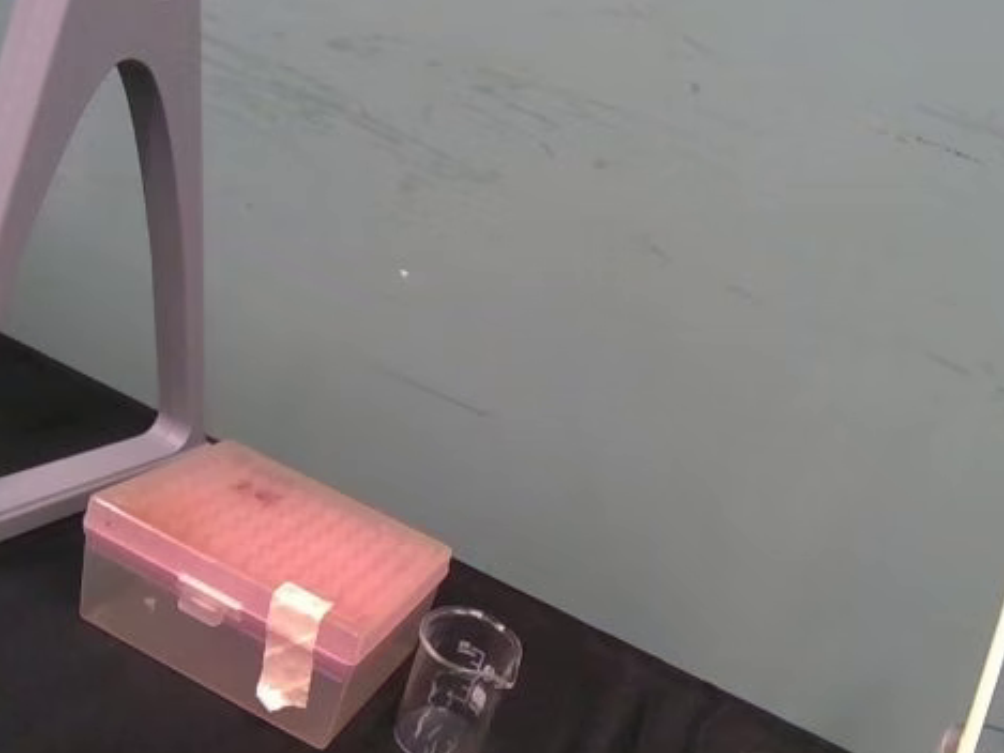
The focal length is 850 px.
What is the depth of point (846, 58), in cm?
55.6
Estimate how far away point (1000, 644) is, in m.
0.26
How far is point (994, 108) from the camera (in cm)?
54.1
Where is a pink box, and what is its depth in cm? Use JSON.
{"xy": [262, 582], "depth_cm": 29.1}
